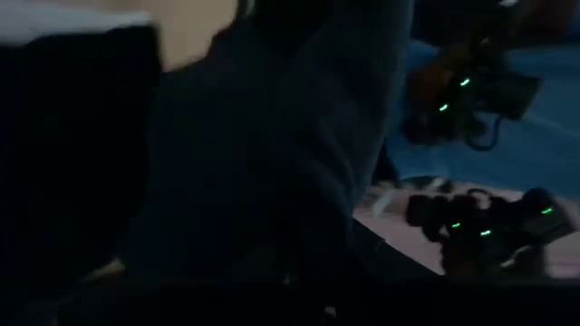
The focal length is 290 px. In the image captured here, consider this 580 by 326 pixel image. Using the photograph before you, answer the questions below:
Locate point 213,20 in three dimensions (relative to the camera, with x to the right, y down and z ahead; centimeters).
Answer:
(-9.4, -17.4, 34.8)

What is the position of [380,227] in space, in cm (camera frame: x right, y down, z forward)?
(64.7, 45.5, 216.3)

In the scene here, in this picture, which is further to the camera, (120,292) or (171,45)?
(171,45)

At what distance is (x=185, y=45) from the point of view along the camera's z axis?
322 millimetres

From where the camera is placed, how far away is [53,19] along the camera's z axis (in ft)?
0.661

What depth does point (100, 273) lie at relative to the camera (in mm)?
239

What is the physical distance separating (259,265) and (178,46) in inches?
12.48

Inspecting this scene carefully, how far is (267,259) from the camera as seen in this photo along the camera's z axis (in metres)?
0.064

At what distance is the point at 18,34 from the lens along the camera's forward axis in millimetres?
186

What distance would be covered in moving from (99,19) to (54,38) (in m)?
0.044

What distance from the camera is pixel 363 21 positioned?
0.112m

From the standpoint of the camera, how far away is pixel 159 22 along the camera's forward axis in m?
0.293

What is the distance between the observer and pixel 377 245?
0.072 m

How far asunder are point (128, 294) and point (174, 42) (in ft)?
1.083

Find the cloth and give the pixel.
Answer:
[271, 155]

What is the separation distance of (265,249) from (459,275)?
576 mm
